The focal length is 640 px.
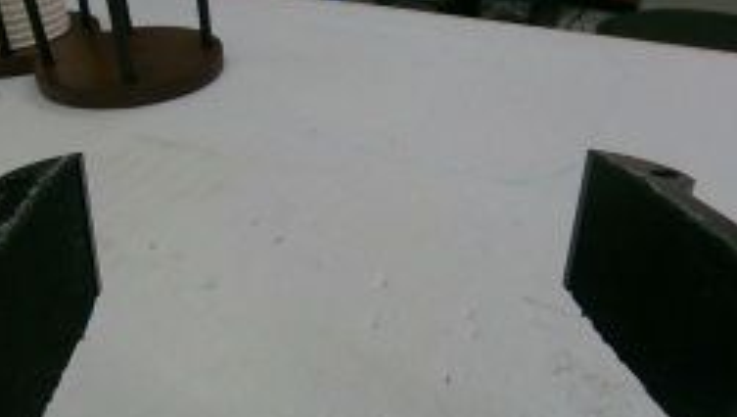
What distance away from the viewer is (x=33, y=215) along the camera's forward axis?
7.8 centimetres

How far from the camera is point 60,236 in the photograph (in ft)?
0.284

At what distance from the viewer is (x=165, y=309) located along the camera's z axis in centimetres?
19.0

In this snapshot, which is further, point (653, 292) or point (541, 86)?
point (541, 86)

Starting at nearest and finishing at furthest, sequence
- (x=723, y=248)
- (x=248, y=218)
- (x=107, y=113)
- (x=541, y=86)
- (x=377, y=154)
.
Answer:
(x=723, y=248) → (x=248, y=218) → (x=377, y=154) → (x=107, y=113) → (x=541, y=86)

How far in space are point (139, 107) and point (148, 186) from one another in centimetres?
8.3

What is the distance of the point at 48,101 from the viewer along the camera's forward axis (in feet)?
1.061

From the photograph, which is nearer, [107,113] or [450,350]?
[450,350]

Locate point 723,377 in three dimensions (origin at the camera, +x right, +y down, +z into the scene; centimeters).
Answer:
(4.0, 1.9, 7.9)

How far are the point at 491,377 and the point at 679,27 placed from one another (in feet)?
3.726

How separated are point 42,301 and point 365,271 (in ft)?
0.447

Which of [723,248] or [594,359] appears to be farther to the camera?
[594,359]

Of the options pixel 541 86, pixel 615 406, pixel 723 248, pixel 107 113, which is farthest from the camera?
pixel 541 86

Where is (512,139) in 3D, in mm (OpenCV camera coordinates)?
(62, -30, 292)

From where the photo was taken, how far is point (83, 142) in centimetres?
28.4

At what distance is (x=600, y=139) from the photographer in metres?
0.293

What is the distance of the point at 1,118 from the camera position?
0.304m

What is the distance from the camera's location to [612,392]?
171 millimetres

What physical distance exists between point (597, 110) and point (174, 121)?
202 millimetres

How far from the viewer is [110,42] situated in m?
0.375

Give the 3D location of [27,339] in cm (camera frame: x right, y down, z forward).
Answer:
(-4.3, 1.6, 7.5)

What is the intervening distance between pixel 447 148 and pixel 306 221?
82mm

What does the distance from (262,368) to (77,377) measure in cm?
5.1
